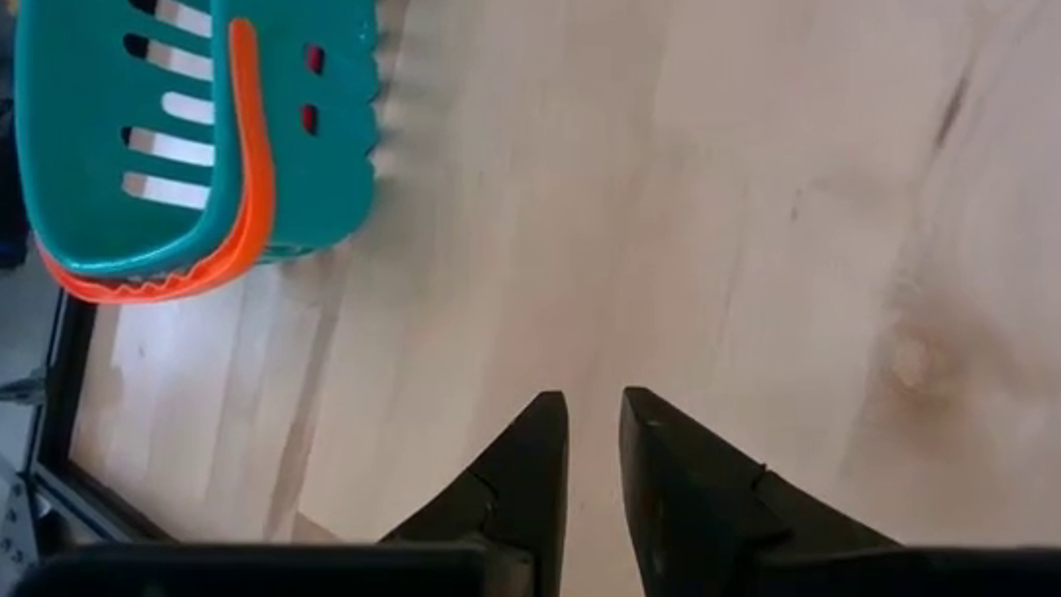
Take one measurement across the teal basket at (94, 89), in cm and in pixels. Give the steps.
Actual span: about 17.0 cm
Edge pixels: (16, 116), (374, 116)
Span in the image = 374 - 16 = 358 px
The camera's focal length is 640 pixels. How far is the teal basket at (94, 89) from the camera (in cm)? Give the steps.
Depth = focal length * actual span / span in the image = 640 * 17.0 / 358 = 30.4 cm
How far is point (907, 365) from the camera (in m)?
0.196
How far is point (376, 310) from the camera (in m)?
0.312
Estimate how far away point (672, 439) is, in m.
0.084
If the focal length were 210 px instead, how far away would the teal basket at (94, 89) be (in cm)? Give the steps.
Depth = focal length * actual span / span in the image = 210 * 17.0 / 358 = 10.0 cm
